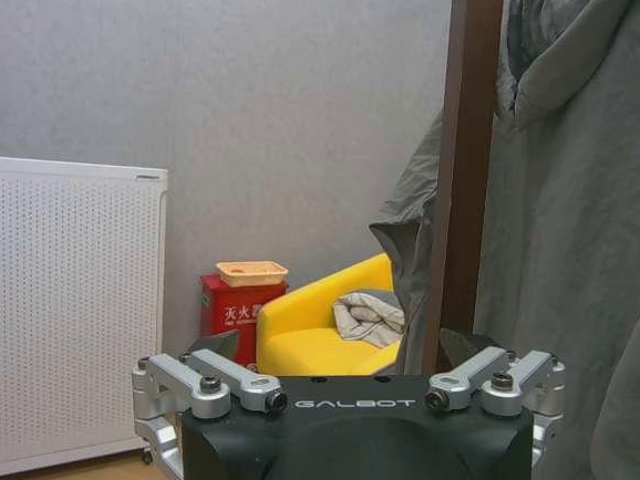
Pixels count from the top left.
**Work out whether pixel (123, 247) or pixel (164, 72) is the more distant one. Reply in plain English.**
I'd go with pixel (164, 72).

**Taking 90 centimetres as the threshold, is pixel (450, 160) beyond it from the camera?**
Nope

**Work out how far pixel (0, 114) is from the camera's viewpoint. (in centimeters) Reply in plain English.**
Approximately 152 centimetres.

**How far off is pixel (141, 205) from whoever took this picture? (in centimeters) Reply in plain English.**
Its depth is about 151 centimetres.

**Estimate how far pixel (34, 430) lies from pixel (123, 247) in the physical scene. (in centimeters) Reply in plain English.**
Straight line: 68 centimetres.

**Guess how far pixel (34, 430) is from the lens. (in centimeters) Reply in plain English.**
Somewhere near 146 centimetres.

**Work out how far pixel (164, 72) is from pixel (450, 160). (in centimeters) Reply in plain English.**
roughly 146 centimetres

